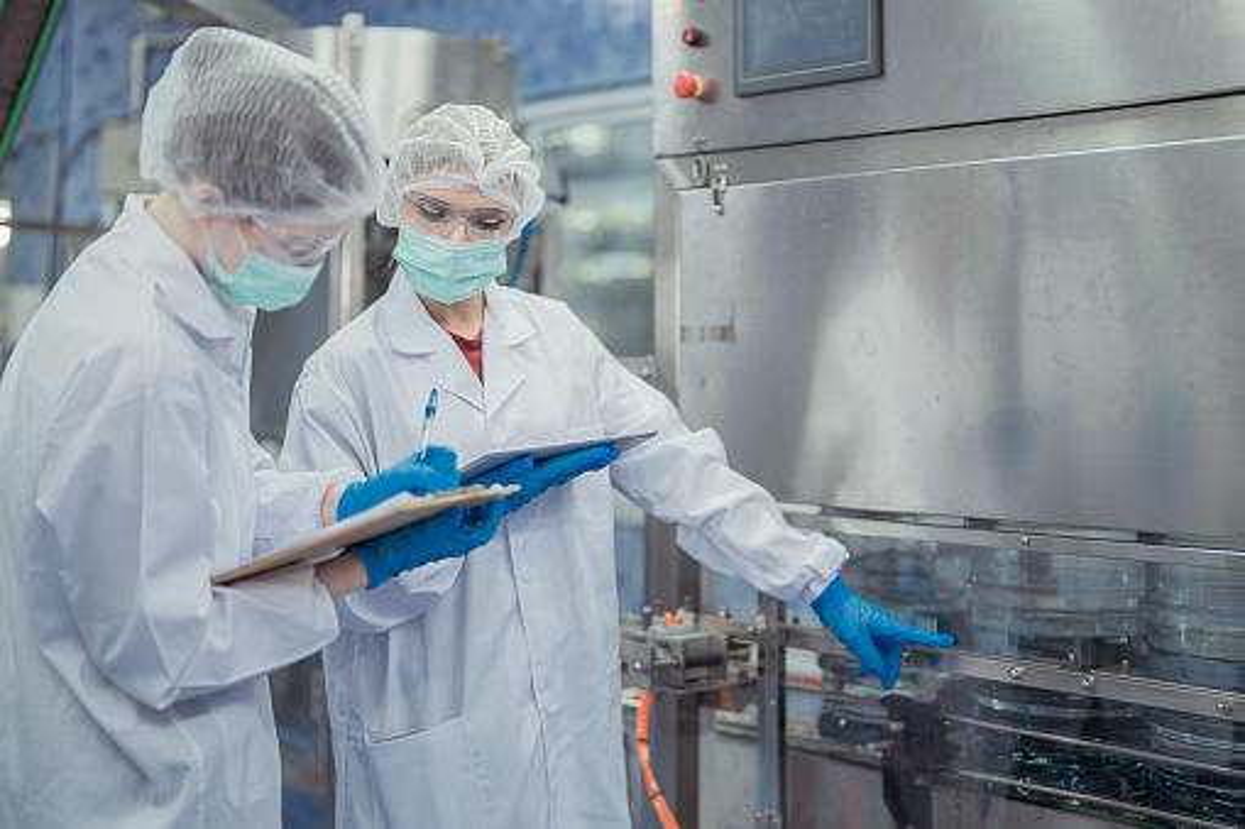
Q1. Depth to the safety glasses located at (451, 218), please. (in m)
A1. around 2.27 m

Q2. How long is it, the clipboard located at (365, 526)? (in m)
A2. around 0.31 m

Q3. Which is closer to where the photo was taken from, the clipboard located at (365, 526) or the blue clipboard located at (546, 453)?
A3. the clipboard

